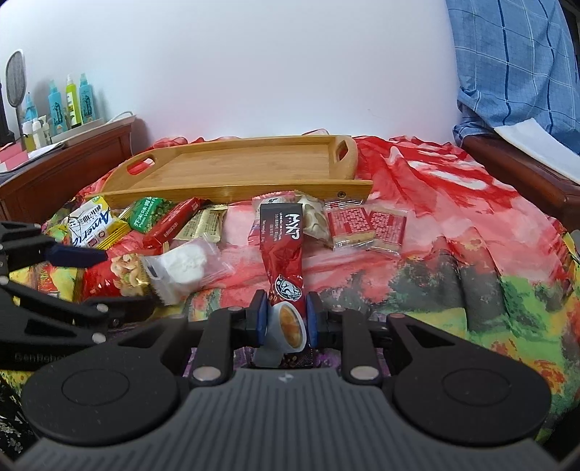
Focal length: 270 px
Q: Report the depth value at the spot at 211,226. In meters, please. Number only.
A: 0.239
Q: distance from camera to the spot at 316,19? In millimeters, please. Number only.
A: 537
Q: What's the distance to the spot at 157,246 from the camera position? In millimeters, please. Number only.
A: 224
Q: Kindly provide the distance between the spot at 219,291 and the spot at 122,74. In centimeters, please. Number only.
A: 87.9
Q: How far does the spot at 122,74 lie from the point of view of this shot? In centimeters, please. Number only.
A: 65.5
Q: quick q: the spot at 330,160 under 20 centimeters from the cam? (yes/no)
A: no
